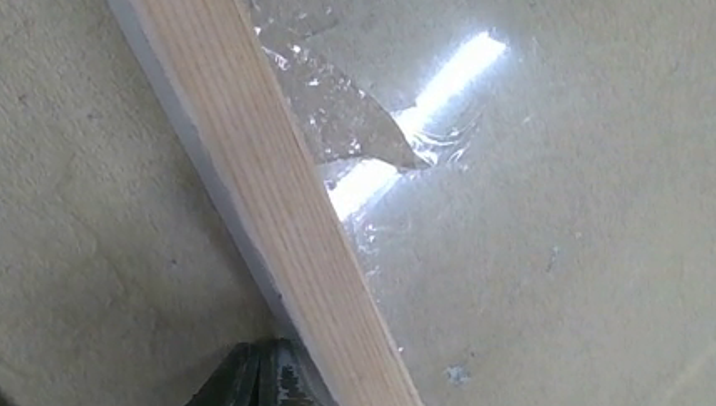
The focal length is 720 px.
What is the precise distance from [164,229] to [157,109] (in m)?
0.023

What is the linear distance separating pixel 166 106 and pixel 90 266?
0.033 m

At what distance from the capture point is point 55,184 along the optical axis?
4.81 inches

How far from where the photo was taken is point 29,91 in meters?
0.117

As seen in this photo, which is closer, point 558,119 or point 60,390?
point 60,390

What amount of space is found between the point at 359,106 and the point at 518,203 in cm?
4.8

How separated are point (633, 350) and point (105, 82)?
15.6cm

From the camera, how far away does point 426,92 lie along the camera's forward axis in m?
0.152

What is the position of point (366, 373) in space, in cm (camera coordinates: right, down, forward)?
(0.1, 3.5, 14.6)

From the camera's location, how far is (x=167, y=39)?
0.368 ft

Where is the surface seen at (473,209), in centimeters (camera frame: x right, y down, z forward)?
(2.6, 0.2, 16.5)

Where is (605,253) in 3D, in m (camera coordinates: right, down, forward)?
(0.062, 0.013, 0.187)

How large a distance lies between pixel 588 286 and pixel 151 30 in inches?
5.06

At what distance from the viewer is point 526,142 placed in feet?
0.548

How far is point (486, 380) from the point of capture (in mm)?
180

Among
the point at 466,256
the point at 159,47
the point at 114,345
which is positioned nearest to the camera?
the point at 159,47

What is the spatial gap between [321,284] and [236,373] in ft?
0.088

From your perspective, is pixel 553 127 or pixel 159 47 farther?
pixel 553 127

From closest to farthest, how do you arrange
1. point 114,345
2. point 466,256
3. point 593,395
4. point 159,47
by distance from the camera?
point 159,47
point 114,345
point 466,256
point 593,395

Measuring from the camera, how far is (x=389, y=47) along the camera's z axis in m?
0.145

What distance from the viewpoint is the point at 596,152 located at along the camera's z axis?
0.581 feet

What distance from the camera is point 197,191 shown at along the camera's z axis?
0.441 ft

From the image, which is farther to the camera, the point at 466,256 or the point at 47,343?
the point at 466,256
